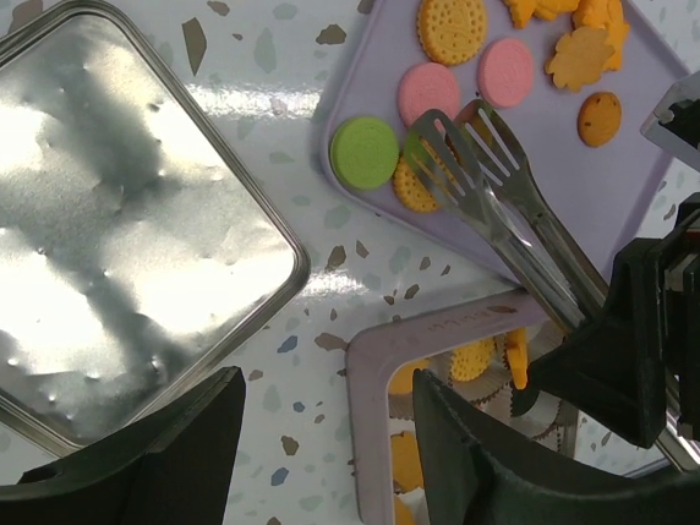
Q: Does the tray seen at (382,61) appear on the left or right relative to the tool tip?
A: right
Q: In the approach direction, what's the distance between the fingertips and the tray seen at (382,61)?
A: 221 mm
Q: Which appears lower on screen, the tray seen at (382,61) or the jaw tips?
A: the jaw tips
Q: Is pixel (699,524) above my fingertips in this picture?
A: no
